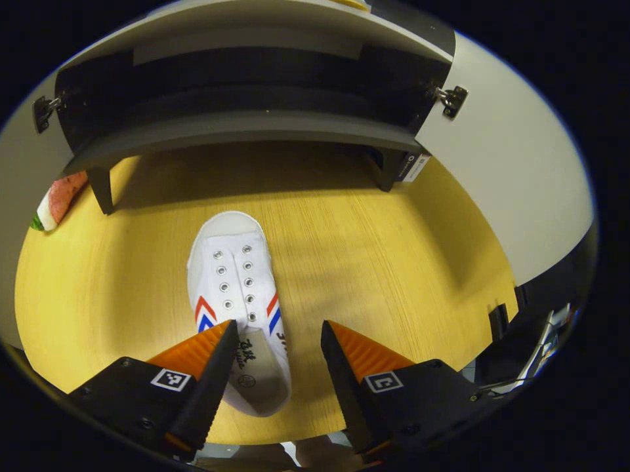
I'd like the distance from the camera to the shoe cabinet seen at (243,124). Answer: Approx. 176 millimetres.
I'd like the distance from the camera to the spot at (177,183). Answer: Approx. 253 millimetres.
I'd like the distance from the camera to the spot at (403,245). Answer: Approx. 284 millimetres.
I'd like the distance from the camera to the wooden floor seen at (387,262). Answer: Approx. 259 millimetres.
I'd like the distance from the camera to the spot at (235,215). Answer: Approx. 215 millimetres.
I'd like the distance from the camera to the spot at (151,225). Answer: Approx. 208 millimetres.
